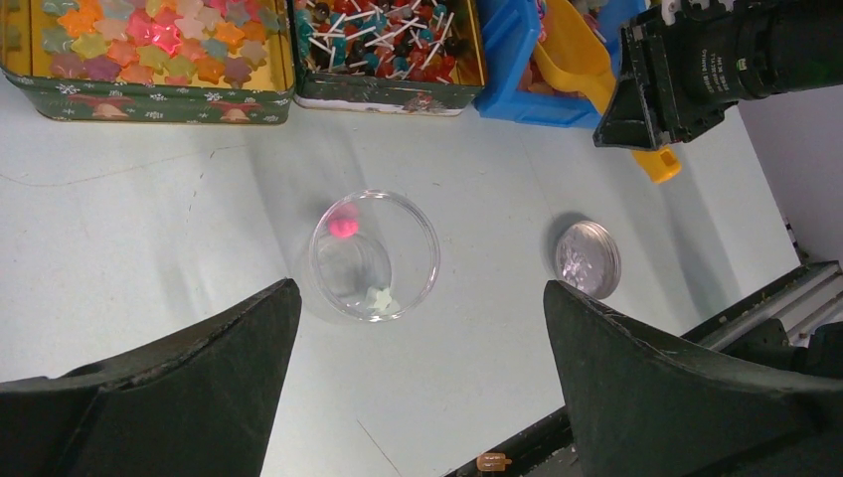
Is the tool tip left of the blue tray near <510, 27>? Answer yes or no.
yes
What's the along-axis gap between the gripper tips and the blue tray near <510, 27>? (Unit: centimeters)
about 30.2 centimetres
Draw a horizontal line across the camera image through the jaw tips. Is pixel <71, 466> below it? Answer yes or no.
yes
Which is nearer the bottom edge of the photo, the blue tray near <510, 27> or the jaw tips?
the jaw tips
